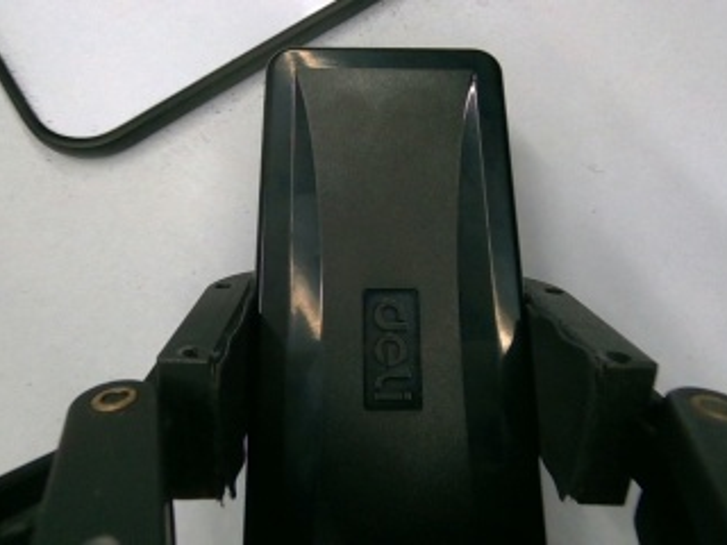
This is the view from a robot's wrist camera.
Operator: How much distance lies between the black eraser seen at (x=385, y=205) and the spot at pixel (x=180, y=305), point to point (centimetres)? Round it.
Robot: approx 6 cm
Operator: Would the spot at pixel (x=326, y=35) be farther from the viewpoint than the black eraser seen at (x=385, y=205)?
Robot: Yes
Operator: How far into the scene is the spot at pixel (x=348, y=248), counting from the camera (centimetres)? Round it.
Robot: About 8 cm.
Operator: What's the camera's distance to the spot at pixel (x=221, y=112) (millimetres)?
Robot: 129 mm.
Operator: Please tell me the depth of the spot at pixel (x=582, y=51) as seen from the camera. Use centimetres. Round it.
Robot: Roughly 14 cm from the viewpoint.
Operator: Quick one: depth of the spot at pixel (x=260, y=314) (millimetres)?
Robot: Roughly 79 mm from the viewpoint.
